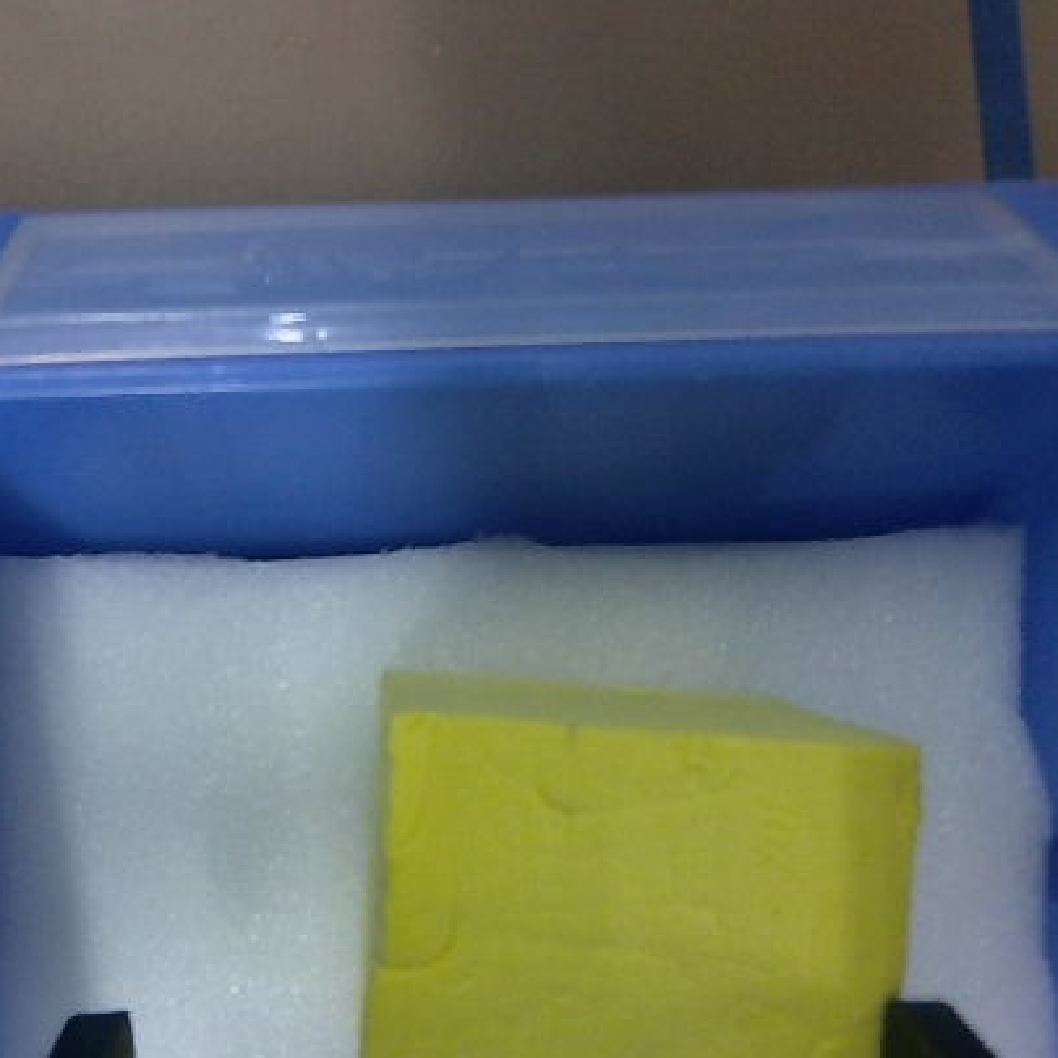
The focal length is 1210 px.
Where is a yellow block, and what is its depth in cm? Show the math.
Position in the image: (641, 967)
Edge pixels: (377, 950), (899, 985)
Span in pixels = √((899 − 377)² + (985 − 950)²) = 523 px
Actual span ≈ 6.2 cm
Distance = focal length × actual span / span in pixels = 1210 × 6.2 / 523 = 14.3 cm
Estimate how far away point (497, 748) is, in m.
0.144
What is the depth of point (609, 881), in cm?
14.4
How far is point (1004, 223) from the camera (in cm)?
17.3
